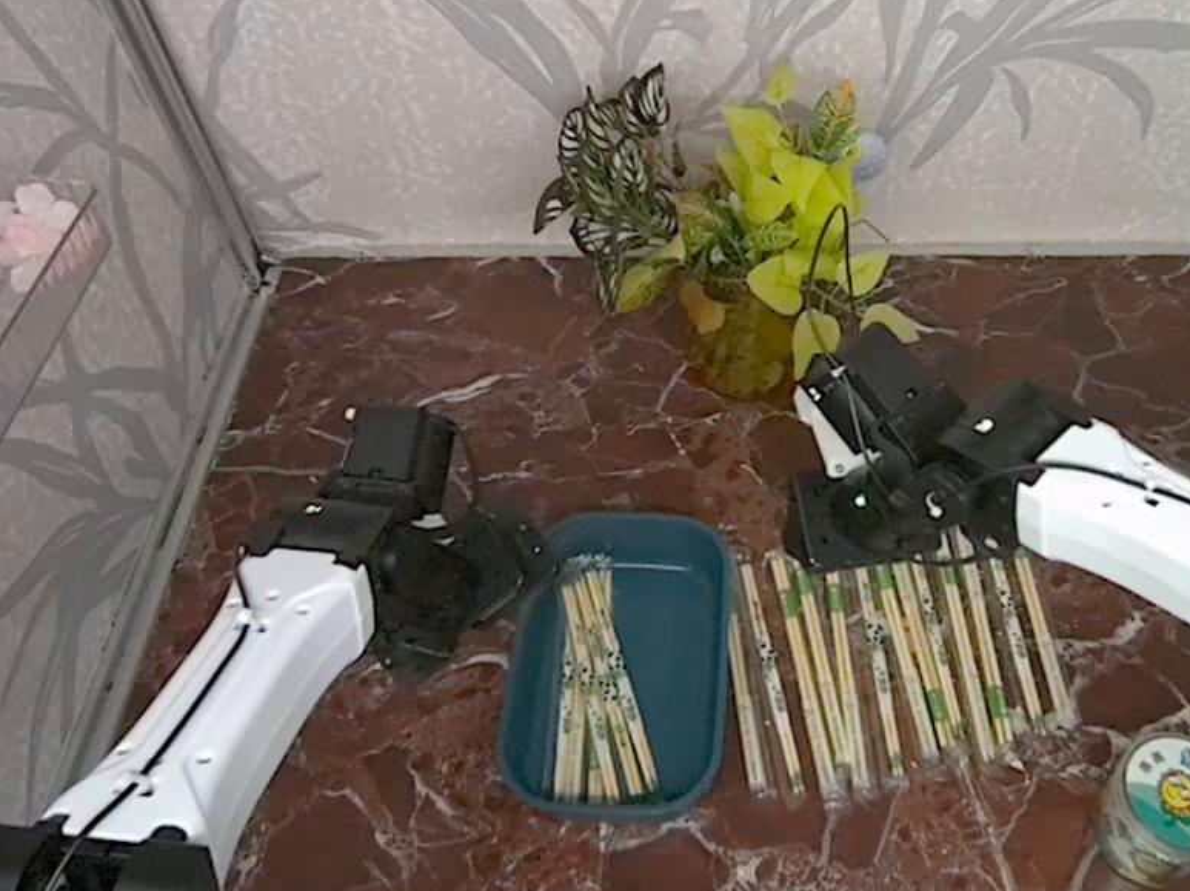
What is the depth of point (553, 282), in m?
1.211
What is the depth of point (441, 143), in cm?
115.9
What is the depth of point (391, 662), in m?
0.790
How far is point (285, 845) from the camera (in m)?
0.844
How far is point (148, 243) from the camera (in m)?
1.085
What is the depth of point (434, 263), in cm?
126.1
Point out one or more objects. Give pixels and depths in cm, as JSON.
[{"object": "pink artificial flower", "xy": [33, 237], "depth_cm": 77.3}]
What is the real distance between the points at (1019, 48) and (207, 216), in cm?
83.8
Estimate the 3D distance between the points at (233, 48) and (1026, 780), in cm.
95.0
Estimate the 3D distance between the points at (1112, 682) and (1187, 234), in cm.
56.2
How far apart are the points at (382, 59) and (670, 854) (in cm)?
75.6
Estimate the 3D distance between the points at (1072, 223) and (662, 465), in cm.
53.7
